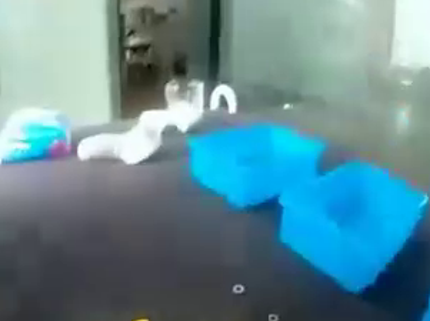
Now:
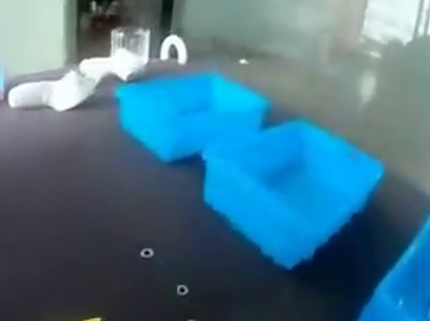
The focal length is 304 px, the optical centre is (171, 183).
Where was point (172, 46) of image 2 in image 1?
[221, 96]
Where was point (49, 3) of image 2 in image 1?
[92, 53]
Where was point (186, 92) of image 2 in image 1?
[249, 141]
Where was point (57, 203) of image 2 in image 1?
[149, 249]
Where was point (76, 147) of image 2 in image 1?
[155, 197]
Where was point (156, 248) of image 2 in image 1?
[246, 285]
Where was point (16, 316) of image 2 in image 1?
out of view
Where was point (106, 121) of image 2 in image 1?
[178, 172]
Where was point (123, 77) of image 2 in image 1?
[183, 129]
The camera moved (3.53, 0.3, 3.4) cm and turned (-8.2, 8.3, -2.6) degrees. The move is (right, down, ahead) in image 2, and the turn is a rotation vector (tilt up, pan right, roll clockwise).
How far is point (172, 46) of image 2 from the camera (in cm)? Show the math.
Same point in image 1: (221, 96)
Lens distortion: too large to triangulate
Depth: about 72.4 cm
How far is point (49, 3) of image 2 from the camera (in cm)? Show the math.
Same point in image 1: (92, 53)
Lens distortion: too large to triangulate
Depth: about 128.8 cm
